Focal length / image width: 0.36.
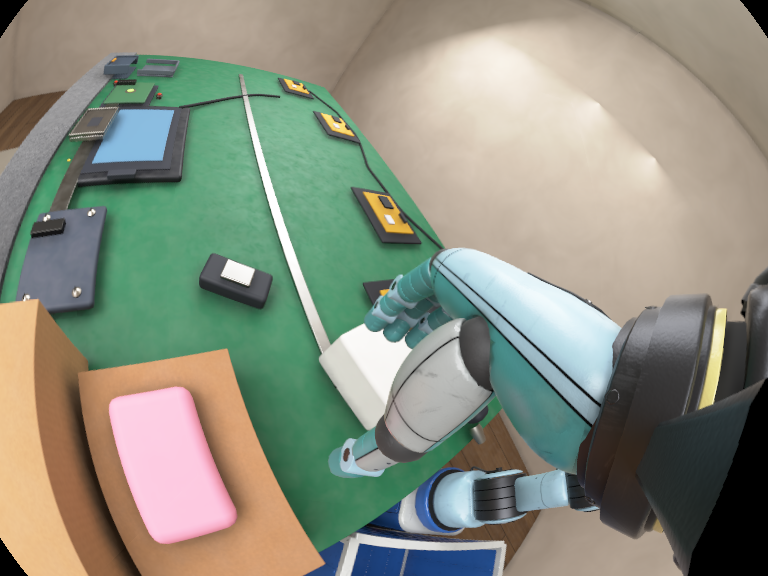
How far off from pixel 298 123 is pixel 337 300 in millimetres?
1047

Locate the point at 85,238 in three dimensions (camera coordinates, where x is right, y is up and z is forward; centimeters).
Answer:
(-64.9, 10.8, 33.9)

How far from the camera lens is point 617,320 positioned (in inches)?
48.97

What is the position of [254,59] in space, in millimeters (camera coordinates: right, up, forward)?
(-1503, 2653, 2176)

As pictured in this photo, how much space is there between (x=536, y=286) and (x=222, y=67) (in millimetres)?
2154

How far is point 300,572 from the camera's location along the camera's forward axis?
0.742 ft

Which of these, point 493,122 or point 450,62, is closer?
point 493,122

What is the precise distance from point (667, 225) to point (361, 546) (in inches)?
86.28

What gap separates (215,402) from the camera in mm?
322

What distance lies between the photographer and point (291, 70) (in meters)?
2.54

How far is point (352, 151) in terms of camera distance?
4.314ft

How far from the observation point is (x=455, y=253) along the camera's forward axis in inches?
5.00

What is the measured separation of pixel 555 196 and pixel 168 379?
1965mm

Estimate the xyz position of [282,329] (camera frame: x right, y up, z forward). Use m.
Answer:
(-0.226, -0.092, 0.582)

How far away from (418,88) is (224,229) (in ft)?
7.80

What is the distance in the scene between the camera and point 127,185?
494mm

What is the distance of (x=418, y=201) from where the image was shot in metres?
2.29

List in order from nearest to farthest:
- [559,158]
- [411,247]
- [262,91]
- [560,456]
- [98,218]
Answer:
[560,456] < [98,218] < [411,247] < [262,91] < [559,158]

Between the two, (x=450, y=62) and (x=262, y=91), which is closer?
(x=262, y=91)

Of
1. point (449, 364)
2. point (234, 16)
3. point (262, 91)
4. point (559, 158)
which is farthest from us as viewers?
point (234, 16)

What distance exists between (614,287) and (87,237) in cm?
222.3

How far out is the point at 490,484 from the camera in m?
0.47

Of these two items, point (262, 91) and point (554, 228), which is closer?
point (262, 91)
